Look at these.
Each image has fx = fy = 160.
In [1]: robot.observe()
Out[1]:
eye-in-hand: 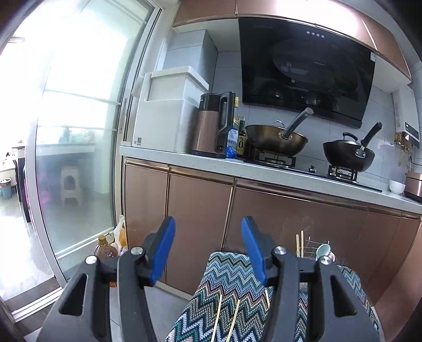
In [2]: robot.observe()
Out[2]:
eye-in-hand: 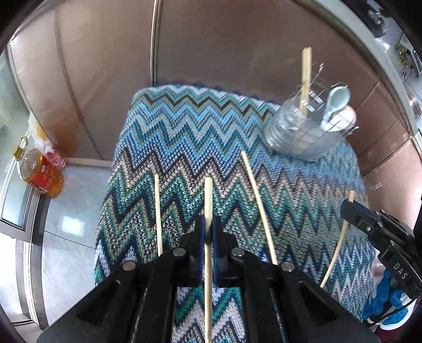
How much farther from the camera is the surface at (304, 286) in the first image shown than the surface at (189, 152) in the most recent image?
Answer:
11.4 cm
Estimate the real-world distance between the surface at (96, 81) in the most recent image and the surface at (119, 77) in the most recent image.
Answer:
Approximately 7.5 cm
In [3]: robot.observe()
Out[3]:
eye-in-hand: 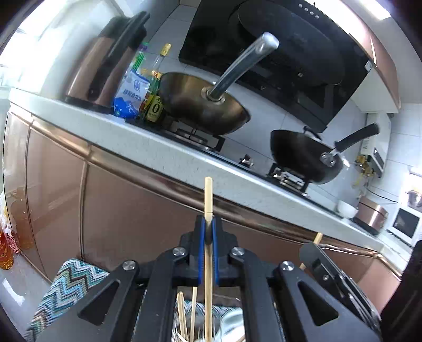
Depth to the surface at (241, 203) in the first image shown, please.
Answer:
Approximately 55.5 cm
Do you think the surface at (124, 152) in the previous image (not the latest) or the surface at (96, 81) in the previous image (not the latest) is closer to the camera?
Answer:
The surface at (124, 152) in the previous image (not the latest)
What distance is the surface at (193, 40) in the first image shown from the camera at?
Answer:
Approximately 76.4 cm
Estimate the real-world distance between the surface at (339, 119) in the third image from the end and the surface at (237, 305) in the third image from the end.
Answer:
Approximately 120.2 cm
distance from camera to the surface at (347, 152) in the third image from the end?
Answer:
Approximately 53.6 cm
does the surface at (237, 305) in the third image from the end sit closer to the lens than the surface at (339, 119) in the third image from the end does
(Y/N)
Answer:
Y
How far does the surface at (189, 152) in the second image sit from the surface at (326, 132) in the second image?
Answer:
Approximately 22.7 cm
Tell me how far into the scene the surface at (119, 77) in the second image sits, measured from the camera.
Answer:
Approximately 28.5 cm
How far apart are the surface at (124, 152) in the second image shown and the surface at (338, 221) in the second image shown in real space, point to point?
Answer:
Approximately 40.3 cm
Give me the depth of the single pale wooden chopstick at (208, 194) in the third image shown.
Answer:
Approximately 13.0 cm
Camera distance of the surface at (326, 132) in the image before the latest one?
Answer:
Approximately 20.8 cm
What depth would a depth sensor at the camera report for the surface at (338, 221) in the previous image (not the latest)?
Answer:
Approximately 24.3 cm
